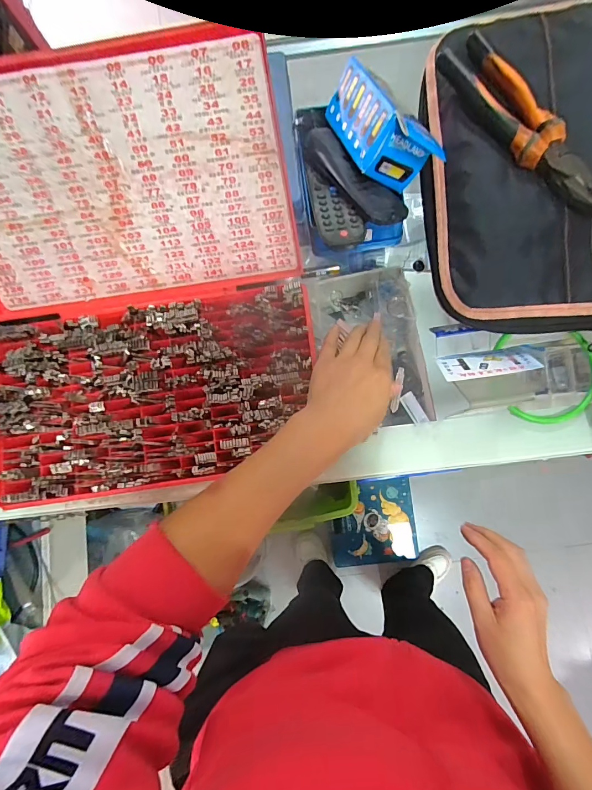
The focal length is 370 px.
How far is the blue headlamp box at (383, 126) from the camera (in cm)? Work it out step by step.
Endpoints: (348, 59), (444, 161)
Real size ≈ 13.5 cm
Size in pixels = √((444 − 348)² + (161 − 59)²) = 140 px
Distance = focal length × real size / size in pixels = 370 × 13.5 / 140 = 35.7 cm
